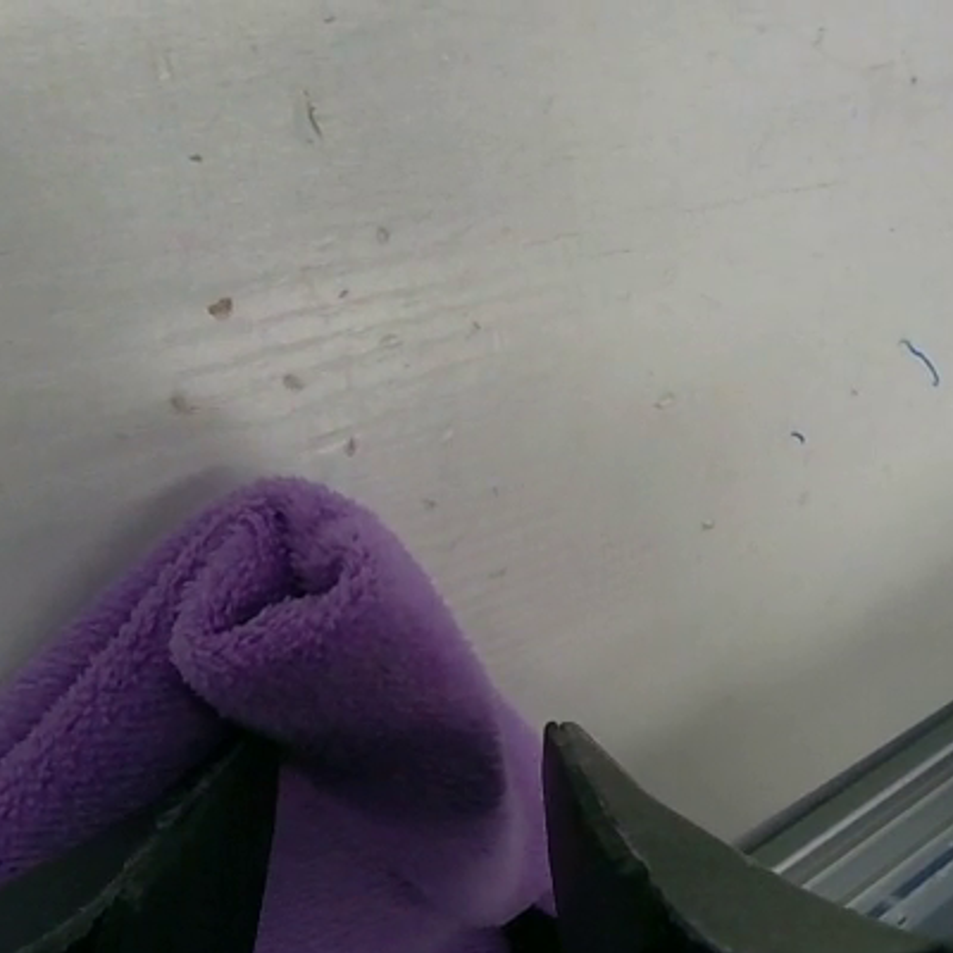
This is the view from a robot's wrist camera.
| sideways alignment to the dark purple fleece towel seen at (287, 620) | 0.6 inches left |
